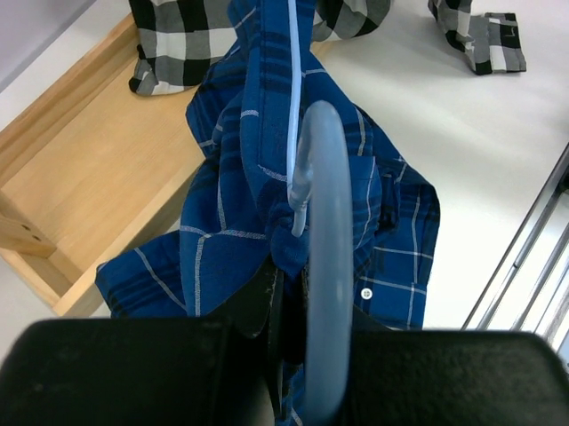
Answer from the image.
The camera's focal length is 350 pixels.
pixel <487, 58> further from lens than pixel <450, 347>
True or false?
True.
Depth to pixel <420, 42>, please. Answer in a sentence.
Its depth is about 0.489 metres.
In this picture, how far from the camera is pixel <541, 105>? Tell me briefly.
Estimated at 0.451 metres.
